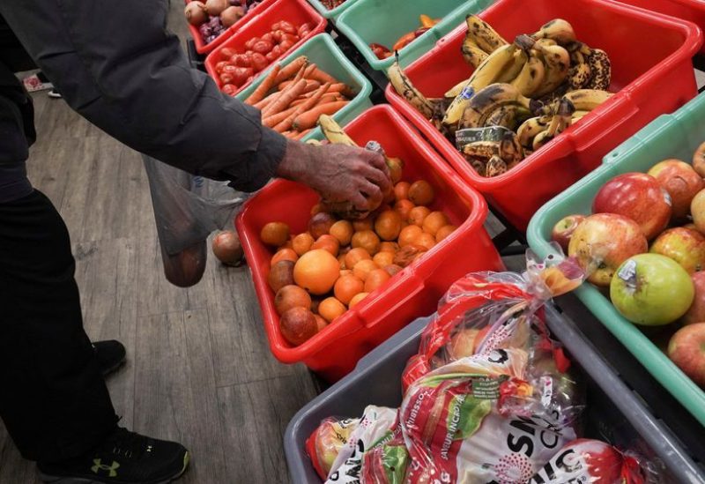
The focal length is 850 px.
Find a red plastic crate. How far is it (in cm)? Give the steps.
Location: (405, 283)
Opposite edges: (270, 346), (456, 177)
Span in the image = √((456 − 270)² + (346 − 177)²) = 251 px
Real span ≈ 43.7 cm
Distance from the camera = focal length × real span ÷ span in the image = 850 × 43.7 ÷ 251 = 148.0 cm
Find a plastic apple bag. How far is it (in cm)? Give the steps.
Location: (495, 314)
Opposite edges: (402, 377), (582, 271)
Span in the image = √((582 − 402)² + (377 − 271)²) = 209 px
Real span ≈ 31.5 cm
Distance from the camera = focal length × real span ÷ span in the image = 850 × 31.5 ÷ 209 = 128.1 cm
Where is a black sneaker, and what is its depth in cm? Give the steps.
Location: (122, 462)
Opposite edges: (40, 472), (187, 455)
Span in the image = √((187 − 40)² + (472 − 455)²) = 148 px
Real span ≈ 32.4 cm
Distance from the camera = focal length × real span ÷ span in the image = 850 × 32.4 ÷ 148 = 186.1 cm
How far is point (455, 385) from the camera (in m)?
1.186
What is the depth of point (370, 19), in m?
2.184
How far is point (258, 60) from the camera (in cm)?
240.0
